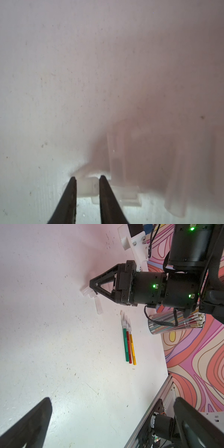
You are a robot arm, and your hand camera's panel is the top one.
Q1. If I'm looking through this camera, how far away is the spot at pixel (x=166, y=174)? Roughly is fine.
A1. Approximately 10 cm.

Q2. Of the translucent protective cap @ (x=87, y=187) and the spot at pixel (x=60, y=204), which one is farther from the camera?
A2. The translucent protective cap @ (x=87, y=187).

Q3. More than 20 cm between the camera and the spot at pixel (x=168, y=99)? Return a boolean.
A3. False

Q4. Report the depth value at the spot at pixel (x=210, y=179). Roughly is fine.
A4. Approximately 10 cm.

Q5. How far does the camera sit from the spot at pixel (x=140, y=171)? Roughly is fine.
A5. Approximately 11 cm.

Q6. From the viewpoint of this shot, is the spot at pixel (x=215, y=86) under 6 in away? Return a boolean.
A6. True

